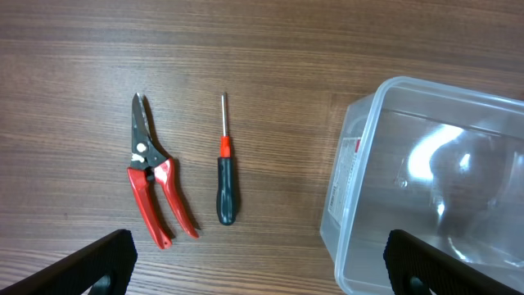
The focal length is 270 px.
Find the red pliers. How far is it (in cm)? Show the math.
Position in the image: (151, 168)
Endpoints: (129, 178), (173, 163)
Size in pixels = √((173 - 129)² + (178 - 163)²) = 46 px
Physical size ≈ 5.1 cm
Depth = focal length × physical size / size in pixels = 270 × 5.1 / 46 = 29.9 cm
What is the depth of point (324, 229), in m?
0.30
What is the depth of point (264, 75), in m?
0.30
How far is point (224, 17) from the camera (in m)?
0.29
